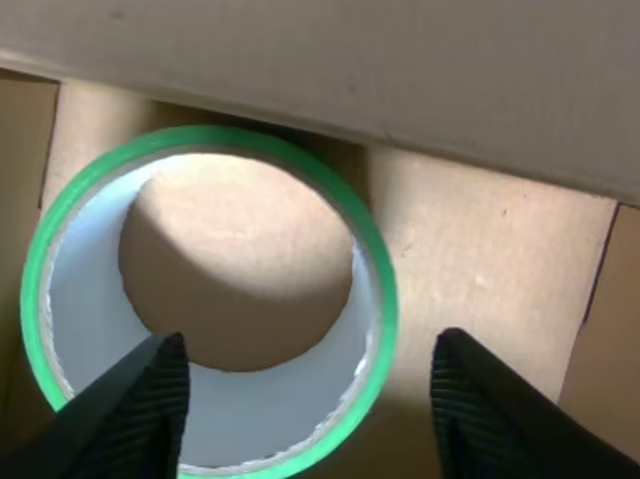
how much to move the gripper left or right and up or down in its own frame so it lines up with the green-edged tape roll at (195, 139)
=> You'd move 2.6 centimetres to the left and 2.6 centimetres up.
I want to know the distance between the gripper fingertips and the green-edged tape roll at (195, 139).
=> Around 5.8 centimetres, I'd say.
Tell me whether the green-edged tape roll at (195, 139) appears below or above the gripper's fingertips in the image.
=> The green-edged tape roll at (195, 139) appears above the gripper's fingertips in the image.
